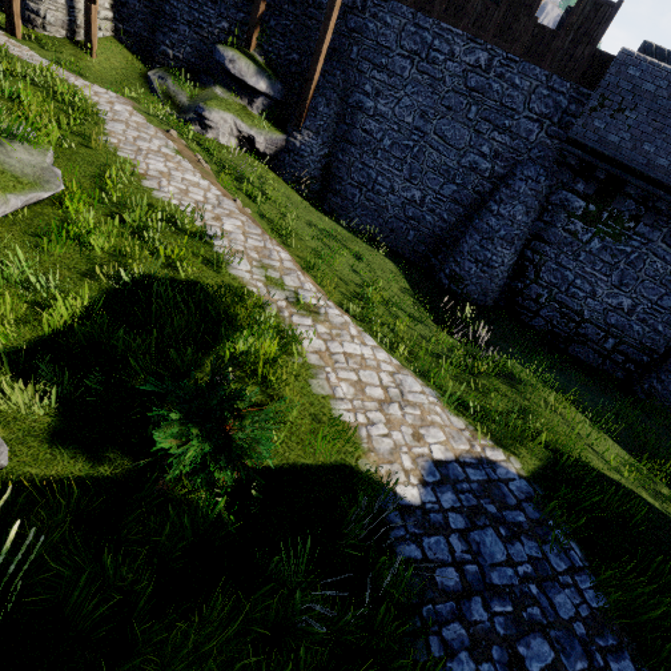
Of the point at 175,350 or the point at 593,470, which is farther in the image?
the point at 593,470

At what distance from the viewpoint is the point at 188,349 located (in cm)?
564

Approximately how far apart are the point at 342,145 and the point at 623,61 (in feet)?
32.0

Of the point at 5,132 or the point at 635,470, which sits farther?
the point at 635,470

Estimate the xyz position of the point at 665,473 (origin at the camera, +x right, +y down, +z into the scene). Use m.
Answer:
(6.45, 2.68, 8.11)

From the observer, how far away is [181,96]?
52.4ft

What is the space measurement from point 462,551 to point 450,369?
4.07m

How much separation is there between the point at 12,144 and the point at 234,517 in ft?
23.6

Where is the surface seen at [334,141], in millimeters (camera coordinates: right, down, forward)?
(-6, -7921, 16915)

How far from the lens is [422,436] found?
6508mm

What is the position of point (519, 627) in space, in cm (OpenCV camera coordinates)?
(204, 320, 480)

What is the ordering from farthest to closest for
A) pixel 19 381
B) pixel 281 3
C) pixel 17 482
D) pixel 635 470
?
1. pixel 281 3
2. pixel 635 470
3. pixel 19 381
4. pixel 17 482

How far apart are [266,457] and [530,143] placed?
13.9m

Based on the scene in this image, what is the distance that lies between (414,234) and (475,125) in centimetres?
458

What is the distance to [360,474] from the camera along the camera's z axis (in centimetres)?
544

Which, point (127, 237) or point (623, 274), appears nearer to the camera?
point (127, 237)

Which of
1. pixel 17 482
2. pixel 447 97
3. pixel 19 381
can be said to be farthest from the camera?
pixel 447 97

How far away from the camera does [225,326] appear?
6.76 meters

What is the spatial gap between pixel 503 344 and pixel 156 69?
16.8 metres

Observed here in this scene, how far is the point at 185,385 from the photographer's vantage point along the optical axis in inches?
170

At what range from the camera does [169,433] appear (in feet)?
13.3

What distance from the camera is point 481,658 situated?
14.6 feet

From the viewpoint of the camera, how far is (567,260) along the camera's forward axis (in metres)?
14.5
